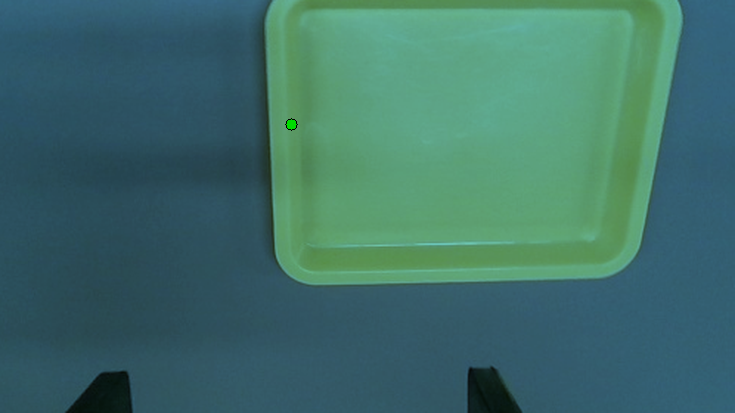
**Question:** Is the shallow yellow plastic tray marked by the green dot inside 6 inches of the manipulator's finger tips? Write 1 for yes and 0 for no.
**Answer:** 0

